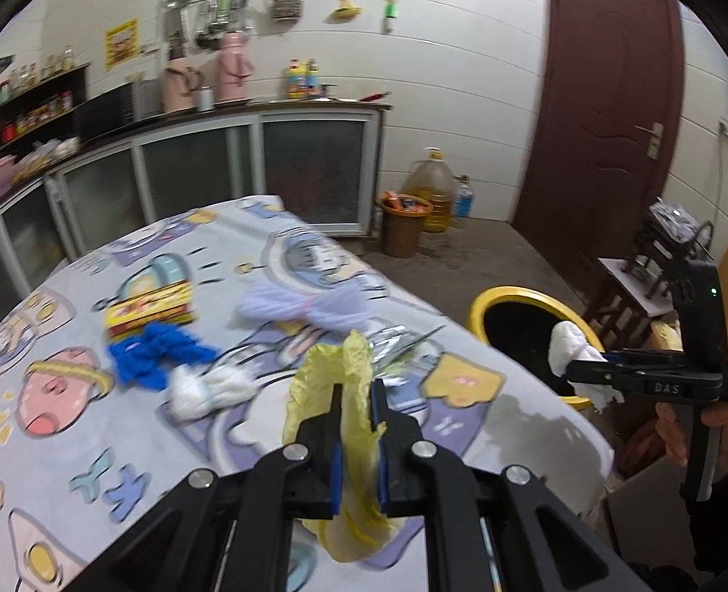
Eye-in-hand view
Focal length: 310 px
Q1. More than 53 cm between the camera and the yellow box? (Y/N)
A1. N

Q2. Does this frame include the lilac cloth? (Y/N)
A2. Y

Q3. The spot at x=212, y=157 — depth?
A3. About 107.7 cm

